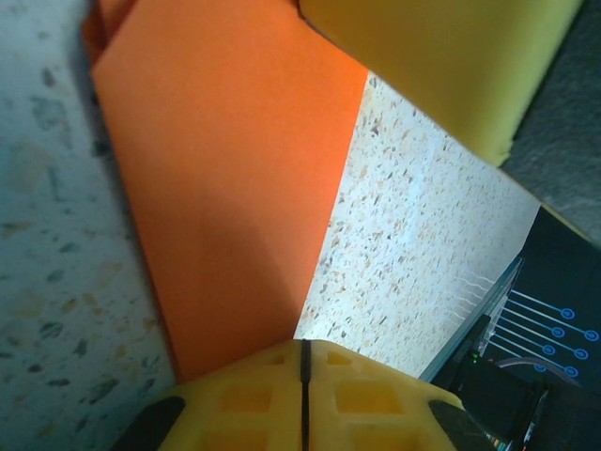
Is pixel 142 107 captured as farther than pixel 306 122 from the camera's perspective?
No

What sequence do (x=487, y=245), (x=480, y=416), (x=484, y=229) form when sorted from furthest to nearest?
(x=480, y=416) → (x=487, y=245) → (x=484, y=229)

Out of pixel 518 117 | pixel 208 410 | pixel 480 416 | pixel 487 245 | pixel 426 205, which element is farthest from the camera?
pixel 480 416

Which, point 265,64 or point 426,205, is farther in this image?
point 426,205

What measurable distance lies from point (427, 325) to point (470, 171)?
0.100m

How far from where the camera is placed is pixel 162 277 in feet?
0.182

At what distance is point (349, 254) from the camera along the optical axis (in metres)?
0.105

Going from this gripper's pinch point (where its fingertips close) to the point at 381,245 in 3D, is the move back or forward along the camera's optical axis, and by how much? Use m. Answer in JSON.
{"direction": "forward", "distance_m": 0.028}

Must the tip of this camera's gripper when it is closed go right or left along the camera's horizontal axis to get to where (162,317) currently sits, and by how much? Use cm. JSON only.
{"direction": "left", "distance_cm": 2.4}

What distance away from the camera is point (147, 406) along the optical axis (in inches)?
2.40

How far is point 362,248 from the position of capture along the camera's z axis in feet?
0.361

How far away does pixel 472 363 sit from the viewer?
360 mm

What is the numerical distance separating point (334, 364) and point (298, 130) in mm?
48

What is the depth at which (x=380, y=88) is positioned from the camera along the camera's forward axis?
0.283ft

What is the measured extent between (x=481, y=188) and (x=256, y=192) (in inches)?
6.88

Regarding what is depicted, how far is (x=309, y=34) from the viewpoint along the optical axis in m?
0.060

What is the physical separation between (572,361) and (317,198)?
0.713 metres

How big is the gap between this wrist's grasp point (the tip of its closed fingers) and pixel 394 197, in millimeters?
56

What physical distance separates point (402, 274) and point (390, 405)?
0.087 m

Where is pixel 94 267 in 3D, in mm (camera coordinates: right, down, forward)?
(-27, 6, 48)

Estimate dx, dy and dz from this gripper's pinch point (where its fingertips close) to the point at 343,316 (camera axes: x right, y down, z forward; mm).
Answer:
(12, -5, 25)

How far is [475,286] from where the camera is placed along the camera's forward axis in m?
0.314

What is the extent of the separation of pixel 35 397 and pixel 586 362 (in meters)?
0.750

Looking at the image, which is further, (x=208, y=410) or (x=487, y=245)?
(x=487, y=245)

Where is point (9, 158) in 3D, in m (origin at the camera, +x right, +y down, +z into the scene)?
(-0.030, -0.007, 0.037)

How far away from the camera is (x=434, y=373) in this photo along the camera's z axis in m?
0.314

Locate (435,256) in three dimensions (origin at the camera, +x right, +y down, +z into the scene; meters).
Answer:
(0.066, 0.015, 0.177)
